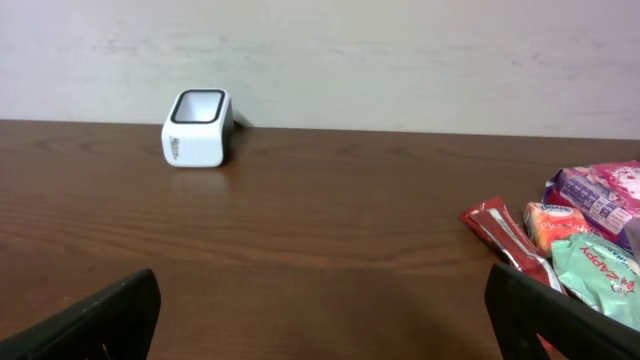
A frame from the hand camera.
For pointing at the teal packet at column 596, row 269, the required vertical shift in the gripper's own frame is down.
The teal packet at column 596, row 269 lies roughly 29 cm from the fingertips.
